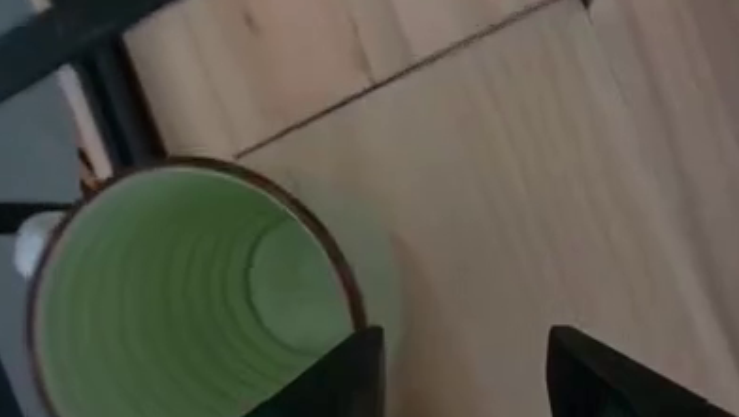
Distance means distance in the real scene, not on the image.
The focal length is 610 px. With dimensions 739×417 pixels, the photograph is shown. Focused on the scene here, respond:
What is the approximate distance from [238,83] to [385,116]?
0.096m

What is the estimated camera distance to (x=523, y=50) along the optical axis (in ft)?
0.741

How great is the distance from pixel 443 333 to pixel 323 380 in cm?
15.8

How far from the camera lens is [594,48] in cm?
22.0

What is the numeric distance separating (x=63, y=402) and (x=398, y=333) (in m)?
0.121

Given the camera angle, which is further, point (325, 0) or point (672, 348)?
point (325, 0)

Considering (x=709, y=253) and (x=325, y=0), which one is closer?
(x=709, y=253)

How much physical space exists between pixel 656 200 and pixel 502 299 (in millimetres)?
67

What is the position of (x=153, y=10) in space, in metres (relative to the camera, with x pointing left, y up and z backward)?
(0.038, 0.034, -0.113)

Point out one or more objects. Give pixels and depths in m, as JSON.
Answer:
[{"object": "green mug", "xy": [189, 312], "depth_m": 0.207}]

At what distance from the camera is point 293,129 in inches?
9.83

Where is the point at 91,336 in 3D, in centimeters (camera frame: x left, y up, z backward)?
(7.3, -3.4, -16.6)

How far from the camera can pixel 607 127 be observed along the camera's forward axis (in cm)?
21.8

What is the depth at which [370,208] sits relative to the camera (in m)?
0.240

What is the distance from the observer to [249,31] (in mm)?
300

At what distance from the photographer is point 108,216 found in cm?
16.2

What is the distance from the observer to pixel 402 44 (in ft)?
0.926

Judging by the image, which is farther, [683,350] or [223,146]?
[223,146]
